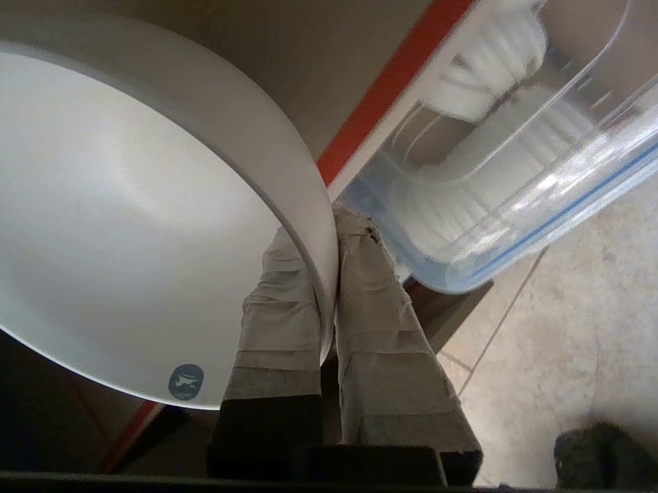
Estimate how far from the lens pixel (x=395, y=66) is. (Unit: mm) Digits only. 138
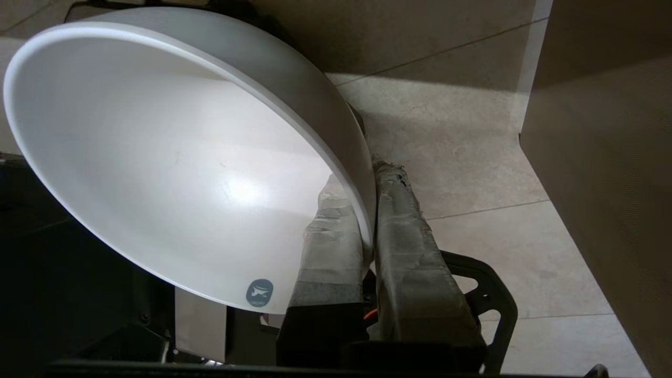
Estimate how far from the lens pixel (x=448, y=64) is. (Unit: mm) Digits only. 584
